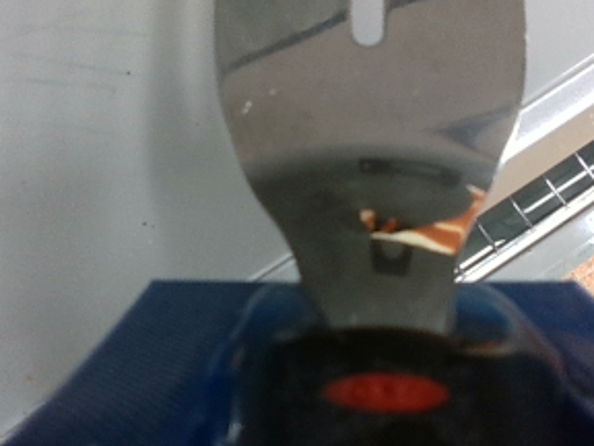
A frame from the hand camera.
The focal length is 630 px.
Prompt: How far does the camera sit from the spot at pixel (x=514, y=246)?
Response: Approx. 0.320 m

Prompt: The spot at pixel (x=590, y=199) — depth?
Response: Approx. 0.324 m

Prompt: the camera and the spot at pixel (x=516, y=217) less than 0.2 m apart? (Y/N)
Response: N

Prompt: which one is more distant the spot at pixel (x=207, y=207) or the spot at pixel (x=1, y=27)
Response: The spot at pixel (x=207, y=207)

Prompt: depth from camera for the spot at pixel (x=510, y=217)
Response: Approx. 0.318 m

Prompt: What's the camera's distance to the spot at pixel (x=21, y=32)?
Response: Approx. 0.158 m

